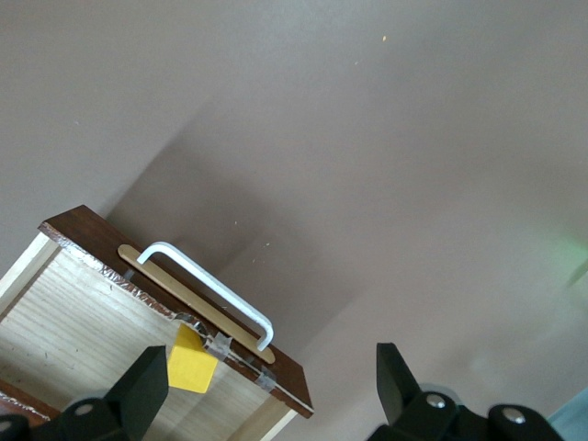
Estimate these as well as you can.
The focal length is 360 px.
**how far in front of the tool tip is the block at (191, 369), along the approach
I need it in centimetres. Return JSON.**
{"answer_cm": 19.3}

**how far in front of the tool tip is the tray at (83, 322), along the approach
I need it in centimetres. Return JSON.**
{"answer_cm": 22.1}

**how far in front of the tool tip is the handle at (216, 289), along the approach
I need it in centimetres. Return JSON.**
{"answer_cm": 20.3}

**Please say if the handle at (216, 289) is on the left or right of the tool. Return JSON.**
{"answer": "left"}

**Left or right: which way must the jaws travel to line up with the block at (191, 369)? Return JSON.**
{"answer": "left"}

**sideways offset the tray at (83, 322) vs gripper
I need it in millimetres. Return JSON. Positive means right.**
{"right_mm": -223}

